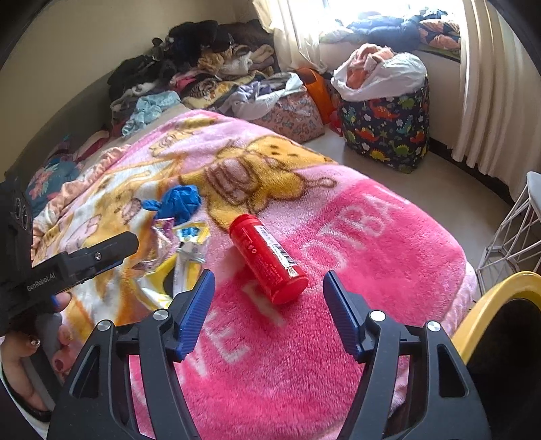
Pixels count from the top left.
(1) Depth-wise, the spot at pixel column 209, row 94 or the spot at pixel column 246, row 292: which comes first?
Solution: spot at pixel column 246, row 292
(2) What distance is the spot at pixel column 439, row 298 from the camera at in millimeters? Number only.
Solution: 129
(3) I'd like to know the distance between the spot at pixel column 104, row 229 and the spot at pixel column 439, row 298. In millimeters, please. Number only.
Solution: 476
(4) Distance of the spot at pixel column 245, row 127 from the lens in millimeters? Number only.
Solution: 402
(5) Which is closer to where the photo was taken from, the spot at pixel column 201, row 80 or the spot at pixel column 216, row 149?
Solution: spot at pixel column 216, row 149
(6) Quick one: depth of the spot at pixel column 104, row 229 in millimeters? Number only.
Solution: 285
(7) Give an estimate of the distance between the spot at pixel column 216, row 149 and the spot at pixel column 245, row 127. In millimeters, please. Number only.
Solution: 101
